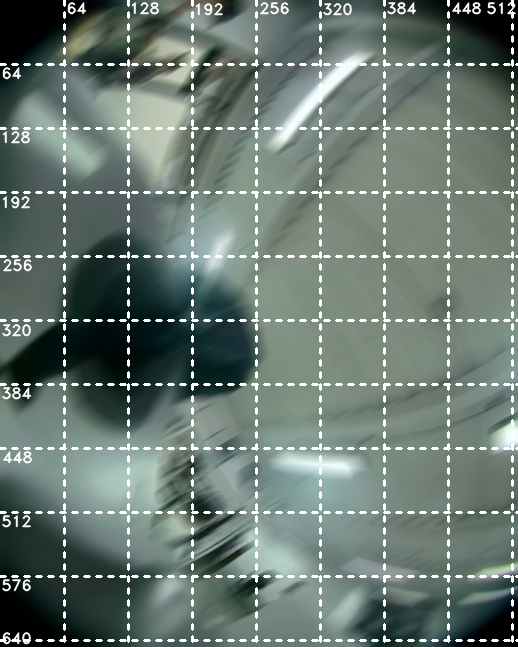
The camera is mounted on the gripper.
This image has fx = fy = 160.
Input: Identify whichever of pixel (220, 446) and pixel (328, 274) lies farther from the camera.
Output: Pixel (220, 446)
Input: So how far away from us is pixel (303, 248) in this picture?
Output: Approximately 1.34 metres
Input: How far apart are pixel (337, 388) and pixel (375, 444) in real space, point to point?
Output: Approximately 0.68 metres
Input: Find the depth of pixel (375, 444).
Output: Approximately 1.04 metres
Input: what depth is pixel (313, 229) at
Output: Approximately 1.23 metres
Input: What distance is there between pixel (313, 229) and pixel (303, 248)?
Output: Approximately 0.19 metres
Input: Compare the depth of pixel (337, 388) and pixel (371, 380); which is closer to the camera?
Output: Pixel (371, 380)
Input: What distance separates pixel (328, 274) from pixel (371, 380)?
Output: Approximately 0.93 metres
